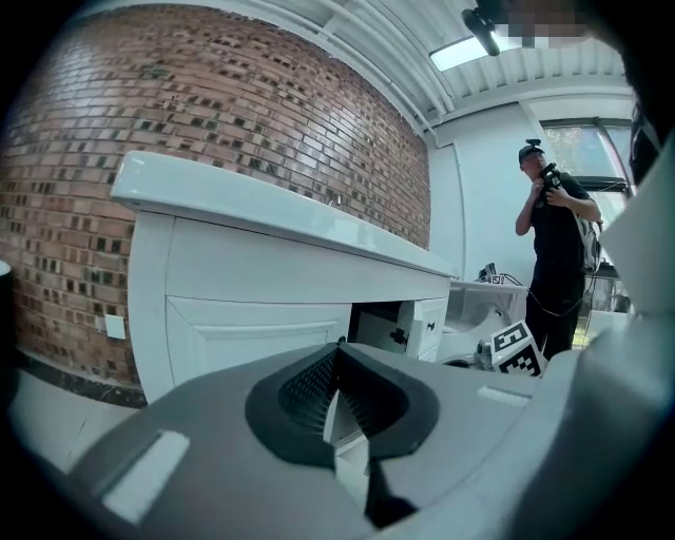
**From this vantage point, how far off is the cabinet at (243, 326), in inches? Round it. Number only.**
7

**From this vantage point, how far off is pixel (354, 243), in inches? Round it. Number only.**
9

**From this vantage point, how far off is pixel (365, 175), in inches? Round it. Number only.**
38

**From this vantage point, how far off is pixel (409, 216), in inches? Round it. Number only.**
53

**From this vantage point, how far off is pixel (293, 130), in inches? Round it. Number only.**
25

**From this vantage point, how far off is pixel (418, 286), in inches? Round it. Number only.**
18

